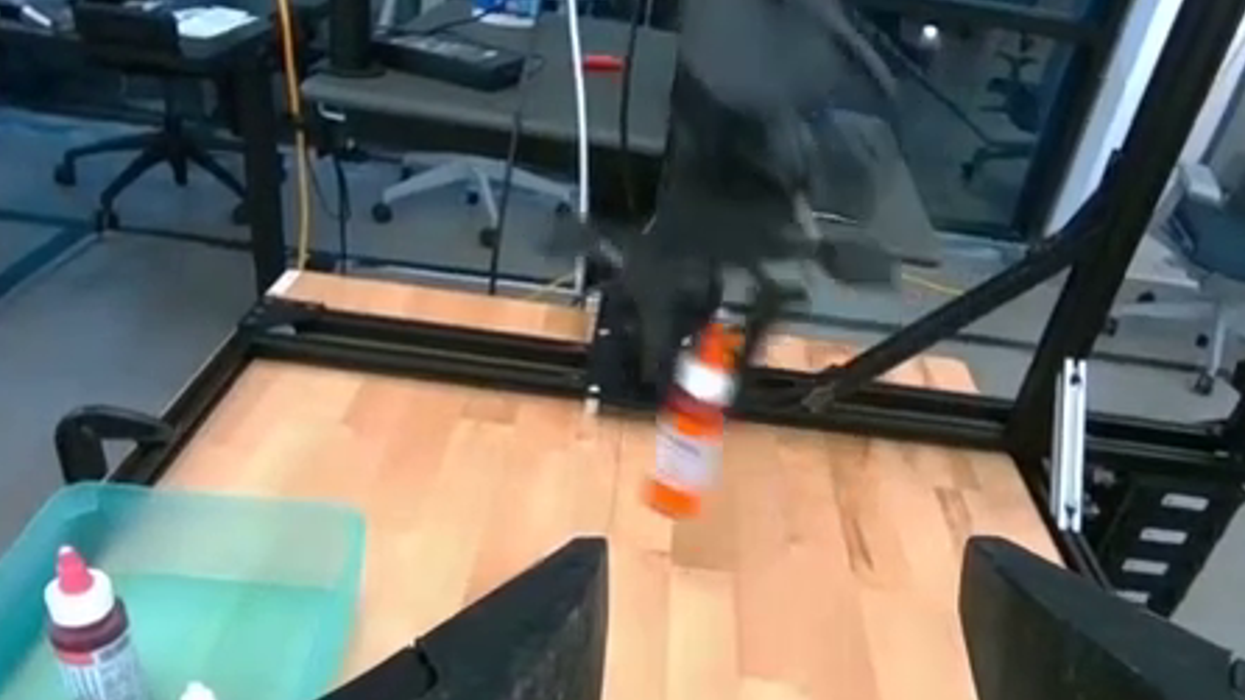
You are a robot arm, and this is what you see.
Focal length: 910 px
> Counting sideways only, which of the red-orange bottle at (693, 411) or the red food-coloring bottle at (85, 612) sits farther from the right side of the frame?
the red food-coloring bottle
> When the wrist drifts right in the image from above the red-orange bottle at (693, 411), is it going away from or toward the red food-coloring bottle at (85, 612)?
away from
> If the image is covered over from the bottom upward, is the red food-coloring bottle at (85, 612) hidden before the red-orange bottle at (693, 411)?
yes
